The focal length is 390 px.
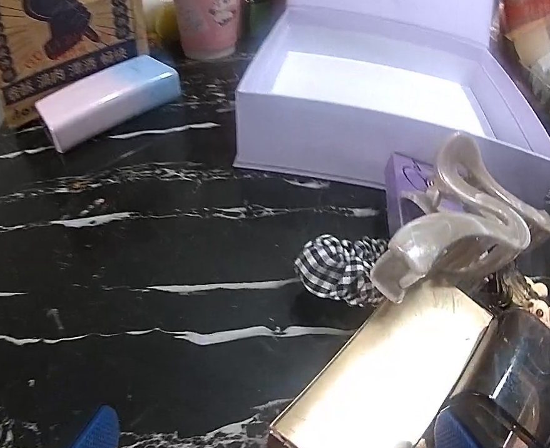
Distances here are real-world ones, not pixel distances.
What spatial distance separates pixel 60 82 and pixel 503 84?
41.9cm

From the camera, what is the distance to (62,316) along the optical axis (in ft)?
0.597

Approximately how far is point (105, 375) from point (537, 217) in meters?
0.231

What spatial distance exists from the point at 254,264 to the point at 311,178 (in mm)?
83

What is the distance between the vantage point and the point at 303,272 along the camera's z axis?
175 millimetres

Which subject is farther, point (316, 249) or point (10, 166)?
point (10, 166)

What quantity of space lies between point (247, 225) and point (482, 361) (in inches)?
5.91

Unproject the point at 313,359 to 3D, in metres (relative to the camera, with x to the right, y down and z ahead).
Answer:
(0.019, 0.063, 0.172)

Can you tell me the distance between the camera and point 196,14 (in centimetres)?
35.5

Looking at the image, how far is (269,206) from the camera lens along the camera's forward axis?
0.241 metres

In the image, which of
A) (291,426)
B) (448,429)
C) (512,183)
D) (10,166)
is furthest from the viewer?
(10,166)

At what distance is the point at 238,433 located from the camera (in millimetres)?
146

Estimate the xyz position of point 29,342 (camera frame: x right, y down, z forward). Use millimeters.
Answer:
(-134, 58, 170)

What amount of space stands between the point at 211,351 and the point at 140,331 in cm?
3.9

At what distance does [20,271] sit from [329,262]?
0.187 m

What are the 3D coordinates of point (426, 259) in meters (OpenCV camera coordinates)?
(0.052, 0.011, 0.125)

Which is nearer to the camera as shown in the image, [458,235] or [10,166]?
[458,235]

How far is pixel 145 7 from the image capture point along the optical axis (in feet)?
1.371

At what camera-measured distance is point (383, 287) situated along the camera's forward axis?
5.54 inches

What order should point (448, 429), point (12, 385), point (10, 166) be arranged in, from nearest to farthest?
1. point (448, 429)
2. point (12, 385)
3. point (10, 166)

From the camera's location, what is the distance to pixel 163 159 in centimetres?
27.3

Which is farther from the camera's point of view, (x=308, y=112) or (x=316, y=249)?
(x=308, y=112)

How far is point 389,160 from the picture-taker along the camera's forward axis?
23.5 centimetres
